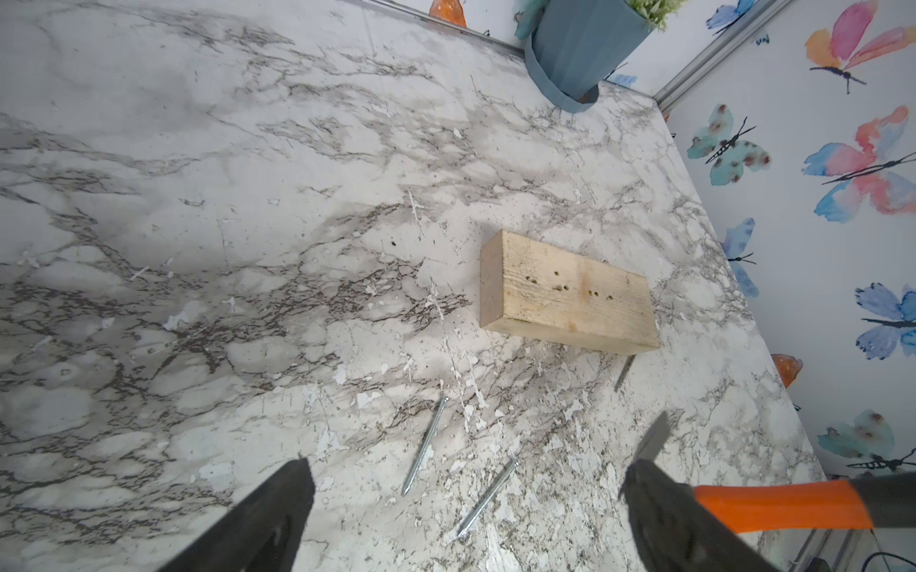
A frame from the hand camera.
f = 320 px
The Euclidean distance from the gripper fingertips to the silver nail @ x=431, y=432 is 15.7 cm.
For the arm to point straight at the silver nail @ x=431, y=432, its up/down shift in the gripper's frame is 11.1 cm down.
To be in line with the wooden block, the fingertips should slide 8.1 cm right.
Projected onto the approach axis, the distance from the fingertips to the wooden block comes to 19.7 cm.
